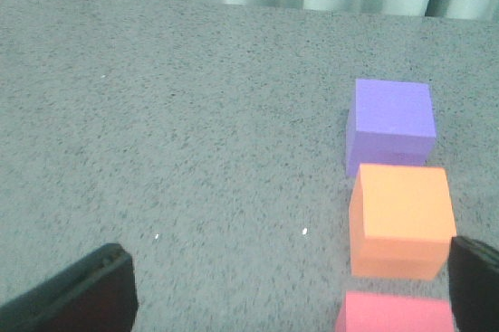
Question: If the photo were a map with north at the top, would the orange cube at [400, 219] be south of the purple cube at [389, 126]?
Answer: yes

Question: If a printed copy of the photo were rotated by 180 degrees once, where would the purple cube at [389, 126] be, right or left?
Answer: left

